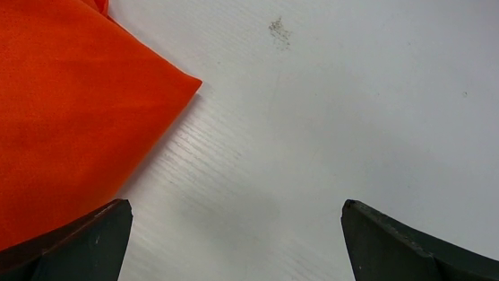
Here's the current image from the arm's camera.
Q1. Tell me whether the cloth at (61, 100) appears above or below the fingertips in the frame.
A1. Above.

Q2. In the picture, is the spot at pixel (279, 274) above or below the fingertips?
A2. Below.

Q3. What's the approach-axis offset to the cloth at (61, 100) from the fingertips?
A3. 5.3 cm.

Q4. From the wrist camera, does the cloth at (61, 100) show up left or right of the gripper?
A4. Left.

